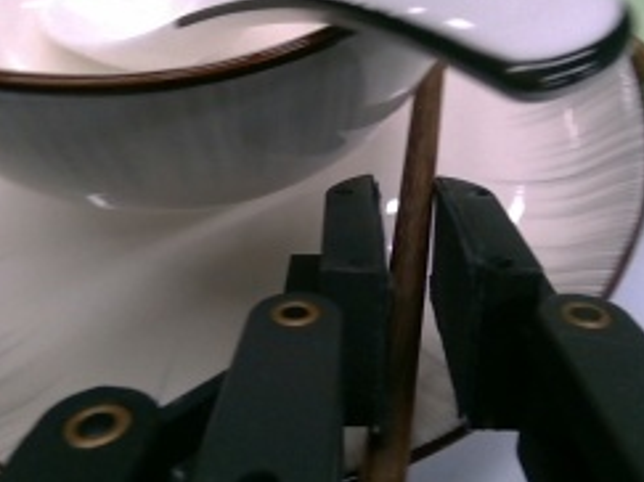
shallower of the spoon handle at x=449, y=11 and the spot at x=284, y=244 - The spoon handle at x=449, y=11
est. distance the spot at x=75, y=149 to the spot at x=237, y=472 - 2 inches
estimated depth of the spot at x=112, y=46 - 5 inches
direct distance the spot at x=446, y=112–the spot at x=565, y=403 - 4 inches
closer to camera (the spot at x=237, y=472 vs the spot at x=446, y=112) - The spot at x=237, y=472
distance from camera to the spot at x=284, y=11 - 3 inches
